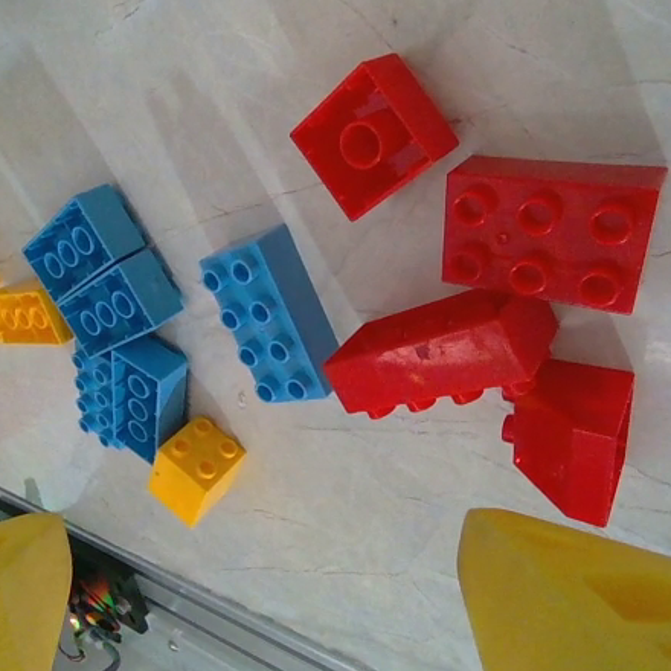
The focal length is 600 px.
> Moving the center of a region of interest from the red lego located at column 375, row 131 over to the red studded plastic brick located at column 555, row 231, is the horizontal move to the left or right?
right
> Would it be false to say the red lego located at column 375, row 131 is to the left of the blue brick located at column 256, row 279 from the camera's view?
yes
> Would a robot be mistaken if it reported that the red studded plastic brick located at column 555, row 231 appears right of the blue brick located at column 256, row 279 in the camera image?
no
> Zoomed in at the top of this image and scrolling down, which of the red lego located at column 375, row 131 or the blue brick located at column 256, row 279 comes into view first?
the red lego
> If the camera faces along -z, as in OpenGL, which would have the smaller z coordinate, the red studded plastic brick located at column 555, row 231 or the blue brick located at column 256, row 279?
the blue brick
